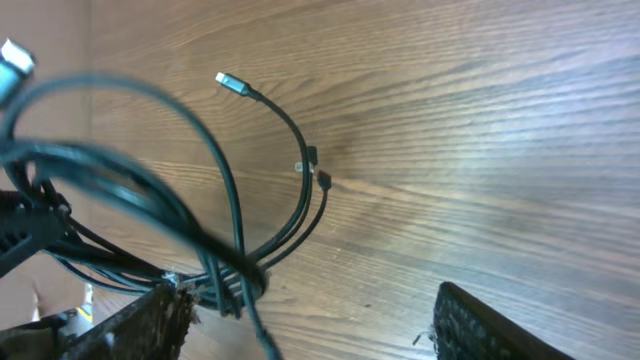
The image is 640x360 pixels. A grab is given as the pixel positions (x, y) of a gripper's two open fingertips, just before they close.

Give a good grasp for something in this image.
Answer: [[290, 139], [310, 130]]

